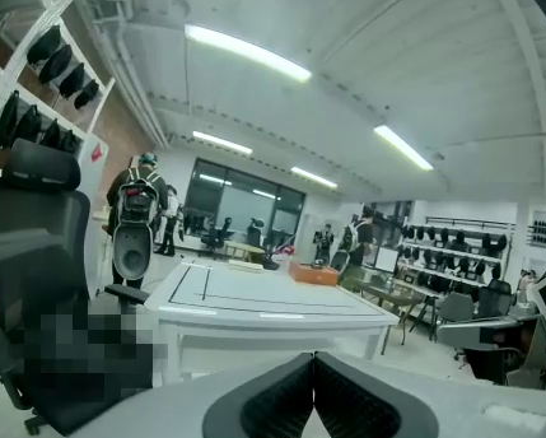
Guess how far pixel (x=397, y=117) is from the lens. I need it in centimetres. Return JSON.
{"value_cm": 214.5}
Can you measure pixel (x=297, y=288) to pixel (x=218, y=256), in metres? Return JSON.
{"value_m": 4.663}
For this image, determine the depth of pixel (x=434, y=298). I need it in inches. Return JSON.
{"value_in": 83.8}
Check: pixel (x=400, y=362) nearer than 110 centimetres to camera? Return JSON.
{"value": false}
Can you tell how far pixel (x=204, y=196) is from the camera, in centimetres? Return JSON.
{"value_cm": 524.6}
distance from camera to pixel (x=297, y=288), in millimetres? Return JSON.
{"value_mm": 779}
